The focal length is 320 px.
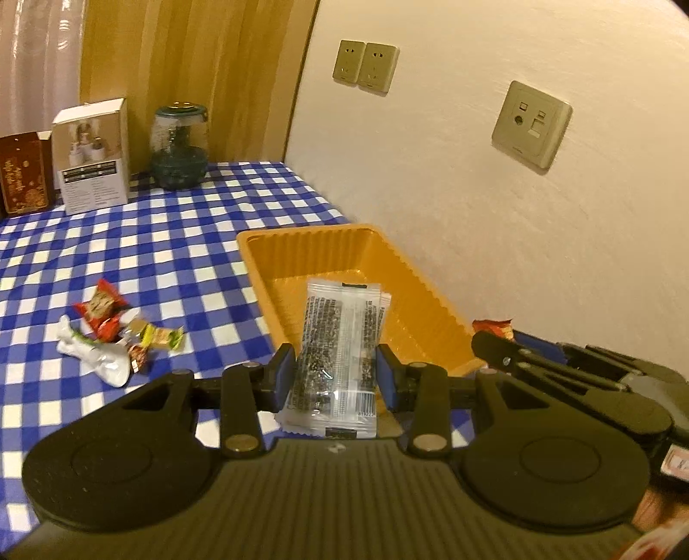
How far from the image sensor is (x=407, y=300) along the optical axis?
40.8 cm

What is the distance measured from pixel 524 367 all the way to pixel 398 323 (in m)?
0.281

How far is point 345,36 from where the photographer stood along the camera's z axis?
51.3 cm

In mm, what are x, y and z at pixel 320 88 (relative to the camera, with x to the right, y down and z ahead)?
(-30, -395, 612)

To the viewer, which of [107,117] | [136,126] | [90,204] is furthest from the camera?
[136,126]

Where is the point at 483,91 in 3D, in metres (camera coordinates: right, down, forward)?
(0.189, -0.230, 0.330)

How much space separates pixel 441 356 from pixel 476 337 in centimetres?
17.1

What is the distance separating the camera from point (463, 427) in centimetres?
30.0

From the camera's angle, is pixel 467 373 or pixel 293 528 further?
pixel 467 373

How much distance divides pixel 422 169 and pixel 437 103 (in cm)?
10.3

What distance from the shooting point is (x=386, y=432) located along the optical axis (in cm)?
27.2

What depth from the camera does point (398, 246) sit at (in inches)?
20.28

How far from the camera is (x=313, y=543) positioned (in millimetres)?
36

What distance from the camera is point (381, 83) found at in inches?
18.33

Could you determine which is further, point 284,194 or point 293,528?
point 284,194

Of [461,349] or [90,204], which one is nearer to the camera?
[461,349]

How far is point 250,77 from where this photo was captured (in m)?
0.604

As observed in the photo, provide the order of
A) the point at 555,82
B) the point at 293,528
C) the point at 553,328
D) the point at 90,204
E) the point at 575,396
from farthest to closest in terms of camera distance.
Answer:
the point at 90,204 > the point at 553,328 > the point at 555,82 > the point at 575,396 > the point at 293,528

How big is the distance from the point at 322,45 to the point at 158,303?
0.610m

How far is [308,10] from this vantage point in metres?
0.551

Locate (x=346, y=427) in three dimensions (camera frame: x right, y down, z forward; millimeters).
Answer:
(5, 69, 131)

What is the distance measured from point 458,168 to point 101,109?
0.579m
